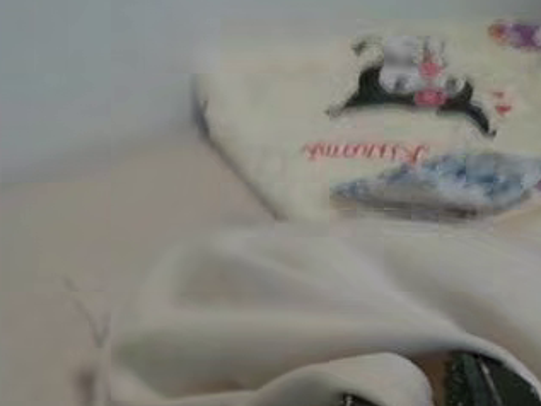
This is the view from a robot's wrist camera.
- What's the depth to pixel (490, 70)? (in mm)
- It's 935 millimetres away.
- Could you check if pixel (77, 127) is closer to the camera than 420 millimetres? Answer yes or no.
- no
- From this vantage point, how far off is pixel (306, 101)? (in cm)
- It's 88.0 centimetres away.
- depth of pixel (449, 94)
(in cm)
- It's about 88.7 centimetres away.
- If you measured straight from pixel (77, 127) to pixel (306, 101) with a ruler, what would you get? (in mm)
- Roughly 276 millimetres.
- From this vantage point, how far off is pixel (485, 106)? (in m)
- 0.865 metres, roughly.
